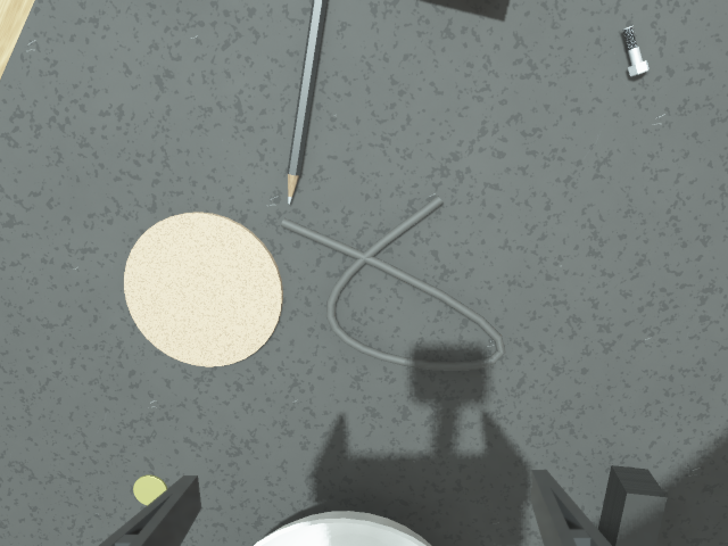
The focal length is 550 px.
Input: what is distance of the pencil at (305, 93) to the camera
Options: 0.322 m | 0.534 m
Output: 0.322 m
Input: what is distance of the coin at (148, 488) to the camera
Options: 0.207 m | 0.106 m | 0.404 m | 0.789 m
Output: 0.404 m
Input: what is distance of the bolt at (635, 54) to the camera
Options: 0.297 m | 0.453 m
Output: 0.297 m
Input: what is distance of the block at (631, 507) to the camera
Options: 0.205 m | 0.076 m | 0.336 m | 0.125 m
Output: 0.336 m
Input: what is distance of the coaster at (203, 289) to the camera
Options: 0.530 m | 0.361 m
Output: 0.361 m
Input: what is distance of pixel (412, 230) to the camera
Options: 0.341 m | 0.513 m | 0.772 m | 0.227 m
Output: 0.341 m
